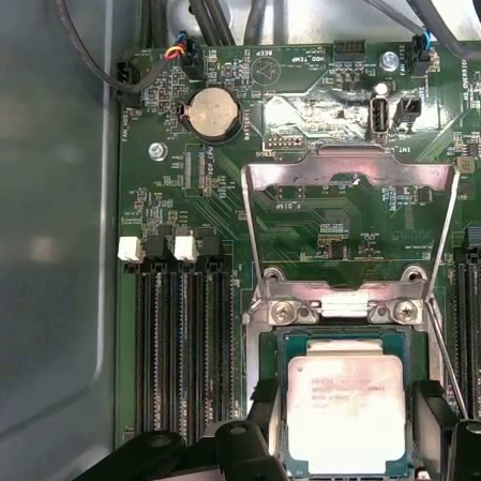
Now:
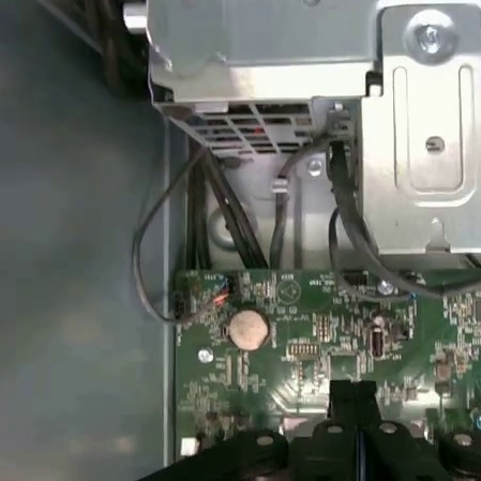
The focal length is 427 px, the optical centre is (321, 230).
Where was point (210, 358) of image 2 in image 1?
[164, 154]
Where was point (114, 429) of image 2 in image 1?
[5, 154]
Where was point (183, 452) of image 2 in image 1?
[121, 255]
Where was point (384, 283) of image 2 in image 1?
[387, 56]
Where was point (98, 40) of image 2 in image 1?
out of view
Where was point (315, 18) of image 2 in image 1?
out of view
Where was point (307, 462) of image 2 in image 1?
on the gripper
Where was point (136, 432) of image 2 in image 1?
[50, 199]
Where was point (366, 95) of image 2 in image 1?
out of view
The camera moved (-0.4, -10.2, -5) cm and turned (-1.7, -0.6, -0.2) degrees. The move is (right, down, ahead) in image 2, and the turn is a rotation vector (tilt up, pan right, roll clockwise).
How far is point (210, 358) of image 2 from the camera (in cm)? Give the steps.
In image 1: (164, 154)
Lens distortion: small
Corrected for the turn = (164, 154) rotated by (1.7, 0.6, 0.2) degrees = (168, 141)
Shift in y = 141 - 358 = -217 px
Pixels from centre = 141 - 230 = -89 px
Depth = (focal length × move down - pixels from centre × move ahead) / shift = (427 × (-10.2) - (-89) × (-5)) / (-217) = (-4355.4 - 445) / (-217) = -4800.4 / (-217) = 22.1 cm
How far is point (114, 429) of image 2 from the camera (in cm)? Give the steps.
In image 1: (5, 154)
Lens distortion: too large to triangulate
Depth ≈ 16.5 cm
